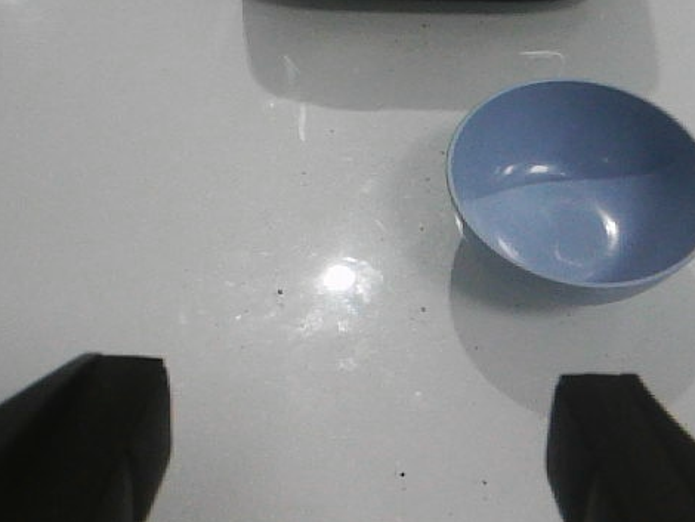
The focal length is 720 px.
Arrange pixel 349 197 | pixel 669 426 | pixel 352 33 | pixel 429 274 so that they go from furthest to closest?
pixel 352 33 → pixel 349 197 → pixel 429 274 → pixel 669 426

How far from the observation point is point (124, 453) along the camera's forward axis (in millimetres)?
90

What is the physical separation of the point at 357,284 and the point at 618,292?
136mm

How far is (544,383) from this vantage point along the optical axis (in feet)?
1.190

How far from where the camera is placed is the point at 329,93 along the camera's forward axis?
47.1cm

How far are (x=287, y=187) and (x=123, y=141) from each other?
109mm

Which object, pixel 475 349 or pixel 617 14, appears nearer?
pixel 475 349

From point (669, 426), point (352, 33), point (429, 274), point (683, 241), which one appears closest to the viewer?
point (669, 426)

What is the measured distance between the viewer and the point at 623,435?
0.092 metres

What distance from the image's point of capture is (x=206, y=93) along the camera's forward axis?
0.473 metres

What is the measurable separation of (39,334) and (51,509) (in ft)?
1.084

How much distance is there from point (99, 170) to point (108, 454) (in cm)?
38.0

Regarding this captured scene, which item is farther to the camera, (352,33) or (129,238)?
(352,33)

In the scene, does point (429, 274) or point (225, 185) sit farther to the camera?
point (225, 185)

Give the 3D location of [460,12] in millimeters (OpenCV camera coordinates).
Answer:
(80, -176, 509)

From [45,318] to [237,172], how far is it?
13.4 cm

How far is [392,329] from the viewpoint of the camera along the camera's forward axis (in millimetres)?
381

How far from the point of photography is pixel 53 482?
8.4 cm

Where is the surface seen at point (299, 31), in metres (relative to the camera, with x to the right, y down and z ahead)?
(-0.033, -0.159, 0.503)

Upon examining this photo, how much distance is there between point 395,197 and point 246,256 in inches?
3.71

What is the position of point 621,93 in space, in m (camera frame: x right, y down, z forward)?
(0.150, -0.091, 0.392)

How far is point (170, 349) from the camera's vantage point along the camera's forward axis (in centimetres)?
37.8

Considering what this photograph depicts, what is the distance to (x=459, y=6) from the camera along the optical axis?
20.19 inches
